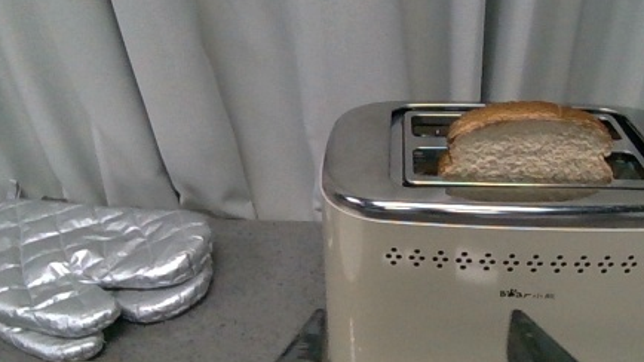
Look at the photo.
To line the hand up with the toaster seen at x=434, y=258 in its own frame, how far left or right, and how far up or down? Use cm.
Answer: Move 3.5 centimeters to the right and 13.3 centimeters down.
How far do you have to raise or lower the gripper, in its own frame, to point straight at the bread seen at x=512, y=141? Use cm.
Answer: The up/down offset of the bread seen at x=512, y=141 from the tool axis, in the gripper's frame, is 7.2 centimeters down.
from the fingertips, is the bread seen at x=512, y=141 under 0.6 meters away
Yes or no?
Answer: yes
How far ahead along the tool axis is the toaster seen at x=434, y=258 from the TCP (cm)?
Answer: It's 19.8 centimeters.
